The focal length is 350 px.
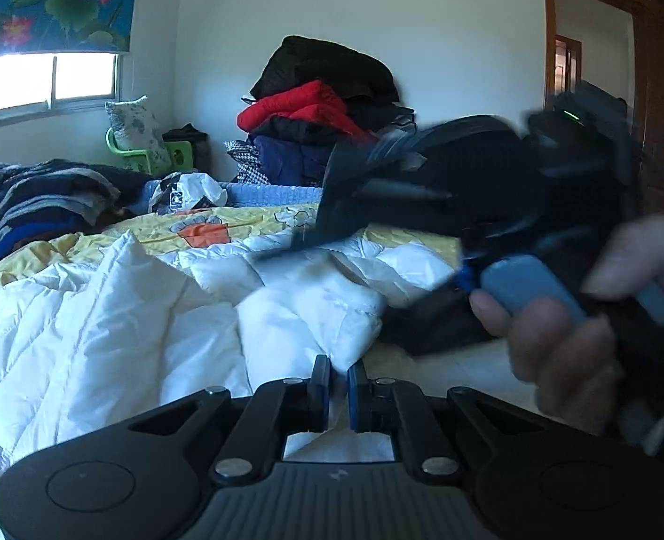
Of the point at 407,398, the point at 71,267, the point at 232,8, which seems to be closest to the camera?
the point at 407,398

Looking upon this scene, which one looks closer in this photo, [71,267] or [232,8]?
[71,267]

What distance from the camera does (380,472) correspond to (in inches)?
2.26

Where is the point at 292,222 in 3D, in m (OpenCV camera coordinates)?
(-0.071, -0.085, 0.626)

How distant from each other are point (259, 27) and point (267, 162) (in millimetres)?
1378

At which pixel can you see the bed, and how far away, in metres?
[248,223], 0.604 metres

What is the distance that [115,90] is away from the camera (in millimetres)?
1853

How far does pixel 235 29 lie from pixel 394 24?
3.778 ft

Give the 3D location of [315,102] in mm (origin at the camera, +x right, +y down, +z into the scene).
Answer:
(-74, -744, 1445)

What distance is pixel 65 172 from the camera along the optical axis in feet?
1.739

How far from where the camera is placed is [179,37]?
7.230 ft

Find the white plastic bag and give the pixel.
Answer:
(187, 193)

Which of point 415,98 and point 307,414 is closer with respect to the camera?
point 307,414

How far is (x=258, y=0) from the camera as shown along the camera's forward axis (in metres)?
1.924

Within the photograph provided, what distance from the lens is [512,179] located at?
4.91 inches

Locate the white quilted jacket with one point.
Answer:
[107,324]

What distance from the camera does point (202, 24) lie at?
2.108 m

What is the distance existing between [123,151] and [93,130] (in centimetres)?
38.9

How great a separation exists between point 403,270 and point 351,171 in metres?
0.278

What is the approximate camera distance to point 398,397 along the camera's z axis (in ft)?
0.297
